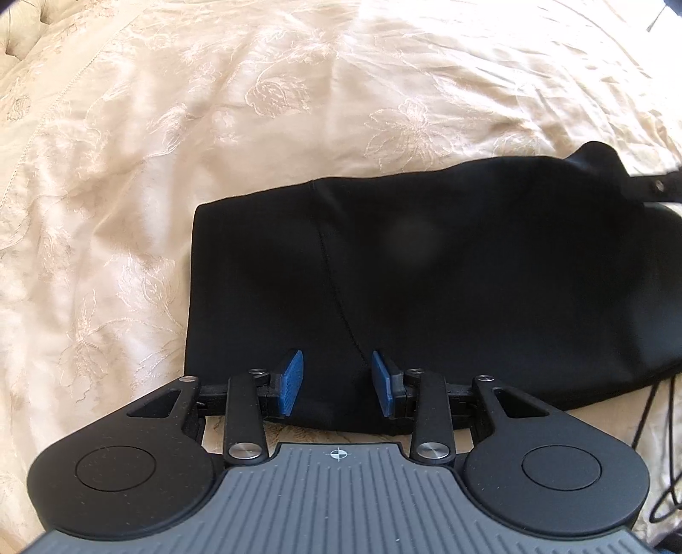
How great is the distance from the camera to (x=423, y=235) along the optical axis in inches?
6.10

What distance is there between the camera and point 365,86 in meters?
0.230

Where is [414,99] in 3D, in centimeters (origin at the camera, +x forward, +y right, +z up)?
(22.3, 6.2, 15.0)

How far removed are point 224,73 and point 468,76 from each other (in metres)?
0.234

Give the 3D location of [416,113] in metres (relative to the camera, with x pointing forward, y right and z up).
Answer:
(0.218, 0.061, 0.134)

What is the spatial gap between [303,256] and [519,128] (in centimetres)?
21.5

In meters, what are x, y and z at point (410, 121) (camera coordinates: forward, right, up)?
(0.215, 0.055, 0.124)

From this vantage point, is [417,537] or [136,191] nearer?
[417,537]

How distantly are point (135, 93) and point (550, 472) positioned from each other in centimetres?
40.7

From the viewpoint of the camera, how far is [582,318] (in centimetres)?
13.9

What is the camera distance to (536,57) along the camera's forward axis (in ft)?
0.835

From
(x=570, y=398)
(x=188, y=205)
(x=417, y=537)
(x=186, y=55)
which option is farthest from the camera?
(x=186, y=55)

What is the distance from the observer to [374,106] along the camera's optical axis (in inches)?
8.73

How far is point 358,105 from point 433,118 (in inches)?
2.38

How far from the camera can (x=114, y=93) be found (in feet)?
0.785

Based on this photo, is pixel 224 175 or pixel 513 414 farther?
pixel 224 175

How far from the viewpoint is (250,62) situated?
0.248 metres

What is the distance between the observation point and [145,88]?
0.799ft

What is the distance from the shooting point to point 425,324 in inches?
5.89

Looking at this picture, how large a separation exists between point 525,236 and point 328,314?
0.374 ft

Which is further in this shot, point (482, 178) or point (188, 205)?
point (188, 205)

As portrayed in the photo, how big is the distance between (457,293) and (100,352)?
0.741ft

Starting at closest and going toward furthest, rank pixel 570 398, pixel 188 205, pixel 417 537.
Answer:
pixel 417 537 → pixel 570 398 → pixel 188 205
